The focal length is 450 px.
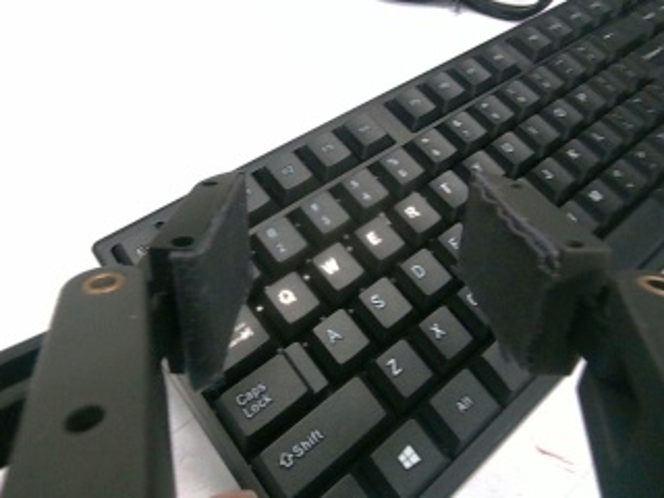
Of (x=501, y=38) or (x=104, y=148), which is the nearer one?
(x=104, y=148)

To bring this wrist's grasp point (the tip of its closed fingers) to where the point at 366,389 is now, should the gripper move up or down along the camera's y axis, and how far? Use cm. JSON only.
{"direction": "down", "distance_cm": 4.6}

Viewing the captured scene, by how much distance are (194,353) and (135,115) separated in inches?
5.80

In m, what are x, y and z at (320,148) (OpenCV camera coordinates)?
(-0.004, -0.038, 0.172)

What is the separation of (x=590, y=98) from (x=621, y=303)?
0.173 metres

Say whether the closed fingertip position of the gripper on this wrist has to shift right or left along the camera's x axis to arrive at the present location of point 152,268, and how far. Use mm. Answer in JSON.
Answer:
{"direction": "left", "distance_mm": 35}

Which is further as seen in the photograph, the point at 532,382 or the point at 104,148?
the point at 104,148

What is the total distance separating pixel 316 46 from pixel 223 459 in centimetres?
19.8

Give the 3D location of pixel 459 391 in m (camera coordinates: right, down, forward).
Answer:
(0.039, 0.043, 0.137)

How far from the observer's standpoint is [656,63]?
0.229 m

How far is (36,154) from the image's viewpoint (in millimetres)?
177

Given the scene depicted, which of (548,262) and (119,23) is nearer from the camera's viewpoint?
(548,262)

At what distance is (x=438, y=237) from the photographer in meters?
0.160

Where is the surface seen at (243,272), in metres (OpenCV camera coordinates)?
(-0.021, 0.006, 0.107)

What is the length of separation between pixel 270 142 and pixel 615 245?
0.474 feet

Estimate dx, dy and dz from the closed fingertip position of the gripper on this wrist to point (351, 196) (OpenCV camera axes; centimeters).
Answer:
(0.4, -1.4, 5.6)

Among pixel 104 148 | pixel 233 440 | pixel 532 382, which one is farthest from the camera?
pixel 104 148

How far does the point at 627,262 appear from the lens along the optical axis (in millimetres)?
170

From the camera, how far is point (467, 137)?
185mm

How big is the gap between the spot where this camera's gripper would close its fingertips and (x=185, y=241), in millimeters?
40

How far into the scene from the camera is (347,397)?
0.131 m

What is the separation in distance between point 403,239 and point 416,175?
0.086ft

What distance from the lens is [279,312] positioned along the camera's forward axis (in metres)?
0.139

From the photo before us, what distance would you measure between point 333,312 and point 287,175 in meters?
0.053

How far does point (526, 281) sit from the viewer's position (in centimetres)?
8.7

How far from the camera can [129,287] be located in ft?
0.246

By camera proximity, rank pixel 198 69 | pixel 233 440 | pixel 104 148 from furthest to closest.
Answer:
pixel 198 69, pixel 104 148, pixel 233 440
